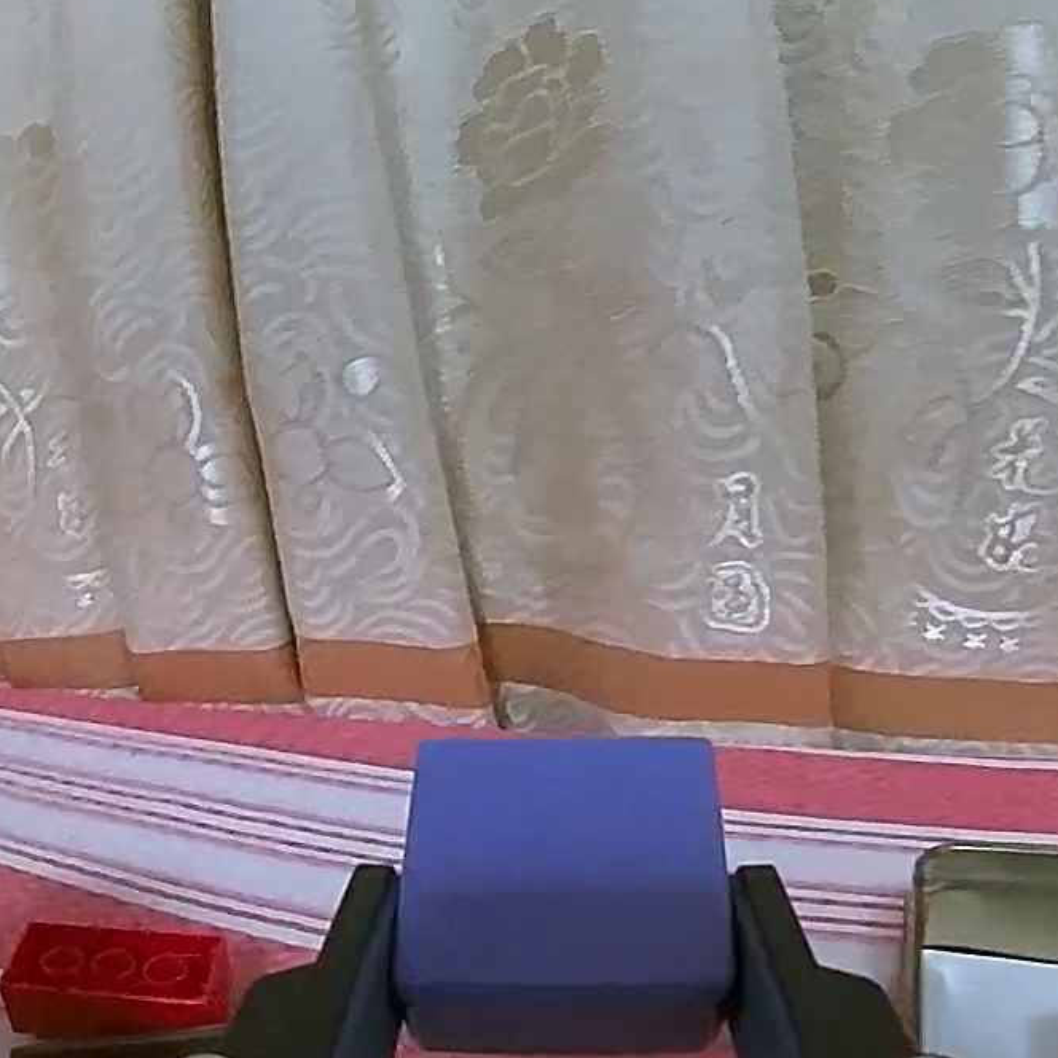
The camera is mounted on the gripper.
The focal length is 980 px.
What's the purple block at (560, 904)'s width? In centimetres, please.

~3.8 cm

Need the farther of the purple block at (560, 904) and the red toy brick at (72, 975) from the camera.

the red toy brick

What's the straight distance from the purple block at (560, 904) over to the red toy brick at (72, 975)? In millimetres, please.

~200 mm

